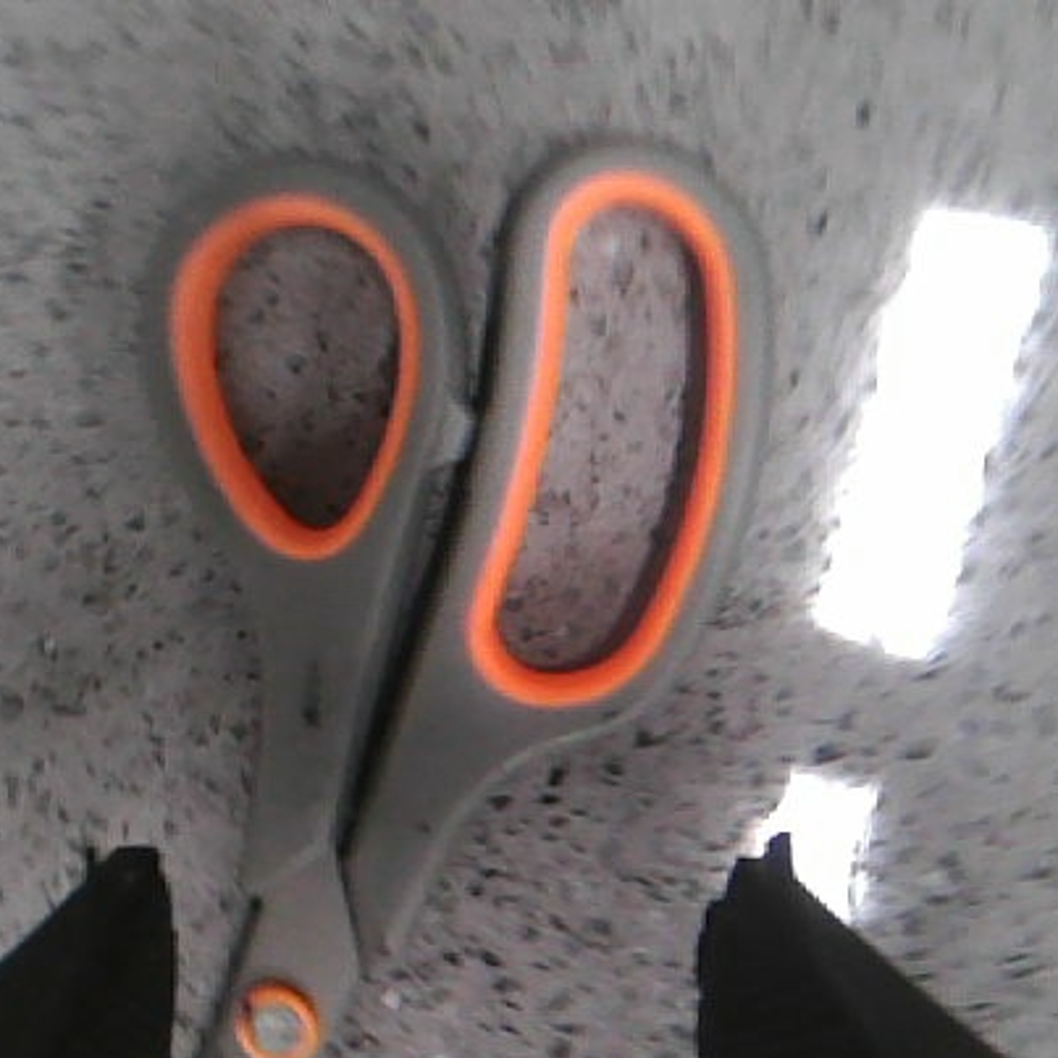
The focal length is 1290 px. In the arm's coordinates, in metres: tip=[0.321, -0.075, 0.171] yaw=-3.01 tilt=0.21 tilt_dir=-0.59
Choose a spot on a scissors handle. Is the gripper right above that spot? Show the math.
Scissors handle: at (476, 710)
Where the gripper would land: (496, 756)
Offset right in the image: about -0.002 m
Offset up in the image: about 0.005 m
Image right, in the arm's axes = (cos(yaw), sin(yaw)) = (cos(-3.01), sin(-3.01)) = (-0.991, -0.131)
Image up, in the arm's axes = (-sin(yaw), cos(yaw)) = (0.131, -0.991)
Move = offset right * image right + offset up * image up = -0.002 * (-0.991, -0.131) + 0.005 * (0.131, -0.991) = (0.003, -0.005) m
New position = tip + move = (0.321, -0.075) + (0.003, -0.005) = (0.324, -0.080) m
Length of the move = sqrt(0.003^2 + (-0.005)^2) = 0.006 m
Lined up (within 0.02 m)? 0.006 < 0.02, so yes
